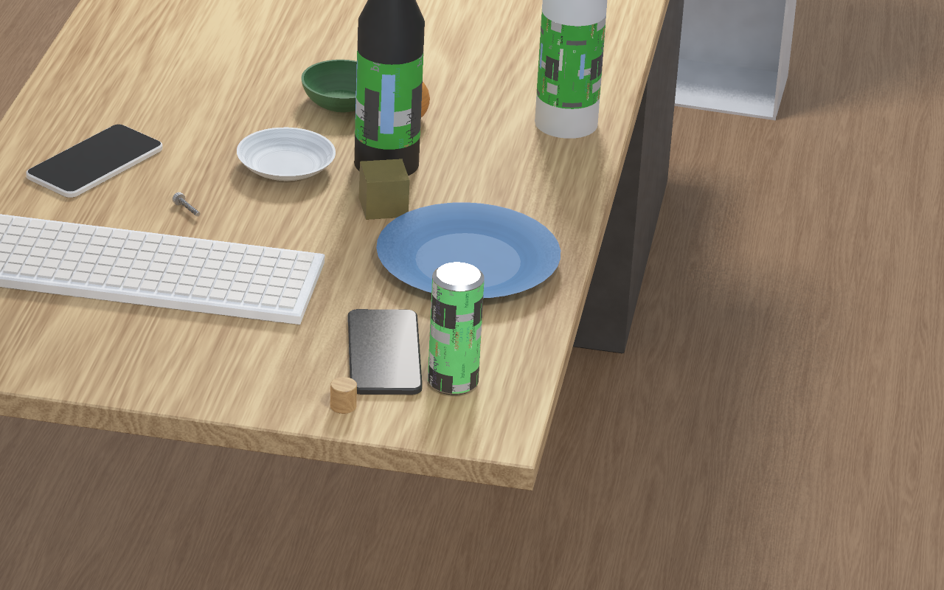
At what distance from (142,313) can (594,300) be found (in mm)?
1402

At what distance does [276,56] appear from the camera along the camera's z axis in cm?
369.8

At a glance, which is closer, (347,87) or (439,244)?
(439,244)

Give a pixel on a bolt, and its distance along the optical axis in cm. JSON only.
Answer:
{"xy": [181, 200], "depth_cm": 337.2}

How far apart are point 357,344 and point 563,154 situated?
496mm

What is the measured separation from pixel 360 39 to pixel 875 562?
119.8cm

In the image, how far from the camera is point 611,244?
4424 mm

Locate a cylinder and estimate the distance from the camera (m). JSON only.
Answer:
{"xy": [343, 395], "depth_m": 3.030}

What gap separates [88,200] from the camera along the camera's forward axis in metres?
3.380

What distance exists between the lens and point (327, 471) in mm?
4232

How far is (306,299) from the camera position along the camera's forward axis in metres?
3.201

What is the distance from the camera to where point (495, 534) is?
13.530 feet

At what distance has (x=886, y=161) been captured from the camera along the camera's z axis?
506.9 cm

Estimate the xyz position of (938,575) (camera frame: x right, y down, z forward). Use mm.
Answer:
(641, 385, 4090)

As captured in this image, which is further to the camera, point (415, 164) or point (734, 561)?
point (734, 561)

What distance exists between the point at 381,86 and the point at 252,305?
1.142ft

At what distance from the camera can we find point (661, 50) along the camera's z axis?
14.642 feet

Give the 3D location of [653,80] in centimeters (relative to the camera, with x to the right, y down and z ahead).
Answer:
(26.6, -31.5, 436.8)

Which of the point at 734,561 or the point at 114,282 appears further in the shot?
the point at 734,561
